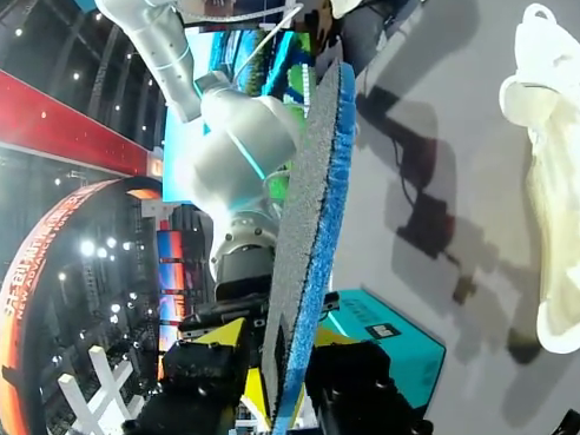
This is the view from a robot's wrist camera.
Is the surface at 109,196 less than 30 feet away from where the picture was taken? -> yes
How far is the surface at 162,123 from where the picture was taken? -> 22.1 feet
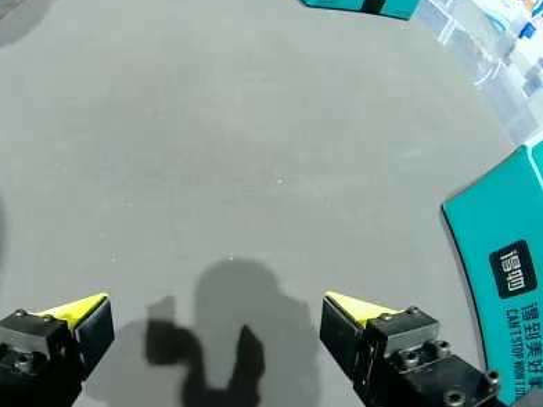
Is the surface at 274,13 less than 3 feet away from where the picture was taken? -> yes
How far is the surface at 51,166 from where the picture was taken? -> 0.7 feet
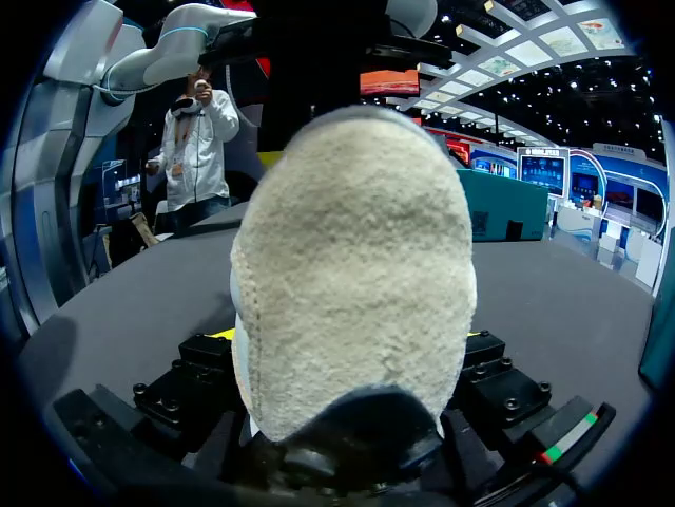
Is the surface at 181,292 less than 0.4 feet away from where the picture was taken? -> no
How far is the surface at 526,212 from where the picture was taken? -> 1.3 feet
